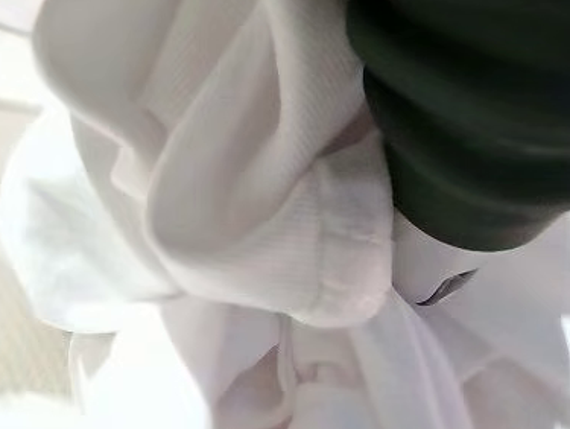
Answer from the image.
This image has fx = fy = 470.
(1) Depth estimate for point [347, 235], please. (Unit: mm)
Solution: about 69 mm
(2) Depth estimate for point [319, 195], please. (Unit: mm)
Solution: about 67 mm
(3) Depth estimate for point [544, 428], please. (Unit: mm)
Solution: about 121 mm
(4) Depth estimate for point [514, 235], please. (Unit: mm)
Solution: about 74 mm
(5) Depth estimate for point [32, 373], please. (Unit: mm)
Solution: about 132 mm
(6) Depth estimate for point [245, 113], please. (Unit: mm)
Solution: about 65 mm
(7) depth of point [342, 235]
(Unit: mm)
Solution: about 69 mm
